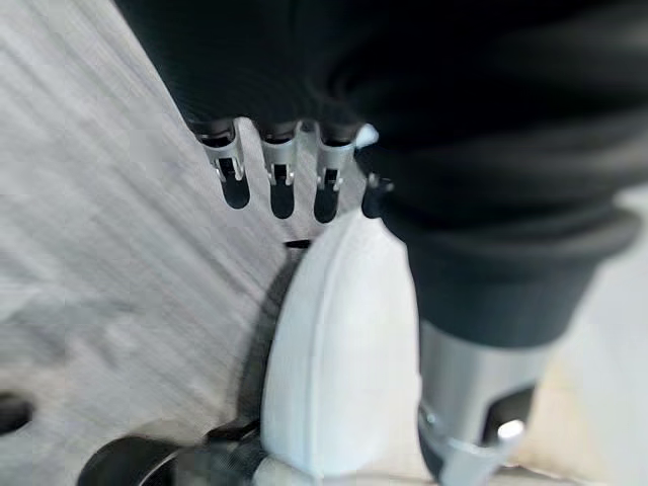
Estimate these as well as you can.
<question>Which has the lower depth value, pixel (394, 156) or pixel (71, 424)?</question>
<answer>Pixel (394, 156)</answer>
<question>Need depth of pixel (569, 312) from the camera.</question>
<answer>64 millimetres</answer>
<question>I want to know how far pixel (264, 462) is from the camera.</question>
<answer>584 millimetres</answer>
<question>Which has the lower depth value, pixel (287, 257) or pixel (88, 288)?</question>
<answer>Pixel (88, 288)</answer>
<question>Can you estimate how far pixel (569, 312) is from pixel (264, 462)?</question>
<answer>655 millimetres</answer>
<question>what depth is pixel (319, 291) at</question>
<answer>610 millimetres</answer>
